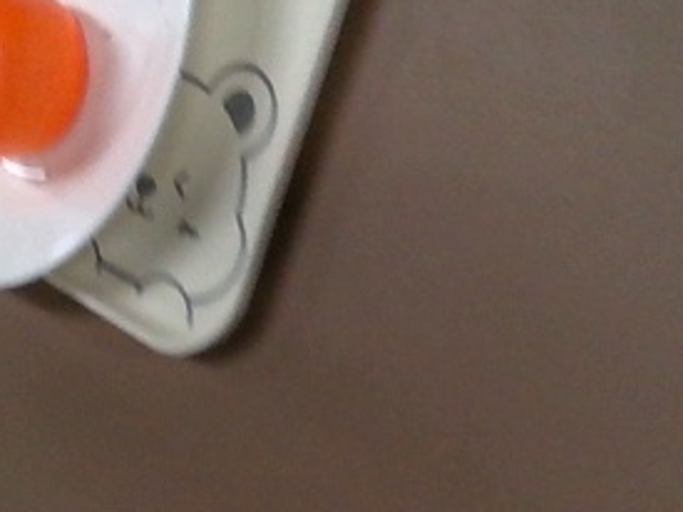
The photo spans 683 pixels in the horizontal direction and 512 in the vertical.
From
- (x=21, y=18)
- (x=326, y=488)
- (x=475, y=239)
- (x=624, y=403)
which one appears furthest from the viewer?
(x=21, y=18)

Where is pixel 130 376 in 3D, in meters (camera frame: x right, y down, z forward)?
(-0.088, 0.050, 0.393)

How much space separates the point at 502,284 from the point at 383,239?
45mm

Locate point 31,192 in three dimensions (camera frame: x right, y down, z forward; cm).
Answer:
(-13.8, -2.8, 41.6)

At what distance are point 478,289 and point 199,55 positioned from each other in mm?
147

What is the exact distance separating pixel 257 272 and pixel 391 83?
8.4 cm

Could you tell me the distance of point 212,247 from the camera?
36.7 centimetres

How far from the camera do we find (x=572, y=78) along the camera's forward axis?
0.30m

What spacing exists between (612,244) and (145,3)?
20.5cm

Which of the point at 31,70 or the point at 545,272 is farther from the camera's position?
the point at 31,70

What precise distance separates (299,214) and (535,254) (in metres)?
0.09

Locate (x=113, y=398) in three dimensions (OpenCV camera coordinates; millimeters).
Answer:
(-97, 61, 398)

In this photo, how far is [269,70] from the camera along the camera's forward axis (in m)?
0.36

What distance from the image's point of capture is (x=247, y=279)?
1.159 feet

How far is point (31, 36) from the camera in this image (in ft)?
1.23

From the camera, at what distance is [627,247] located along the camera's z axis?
0.29 meters

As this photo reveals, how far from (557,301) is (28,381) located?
9.79 inches

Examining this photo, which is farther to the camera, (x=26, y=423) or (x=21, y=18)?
(x=26, y=423)

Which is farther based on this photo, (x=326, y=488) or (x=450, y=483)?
(x=326, y=488)

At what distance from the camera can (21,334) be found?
17.02 inches

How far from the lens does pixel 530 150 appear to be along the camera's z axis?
304 millimetres

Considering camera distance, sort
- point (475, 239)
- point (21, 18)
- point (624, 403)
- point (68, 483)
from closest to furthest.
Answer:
point (624, 403), point (475, 239), point (21, 18), point (68, 483)

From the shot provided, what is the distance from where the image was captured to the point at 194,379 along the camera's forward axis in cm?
37.4
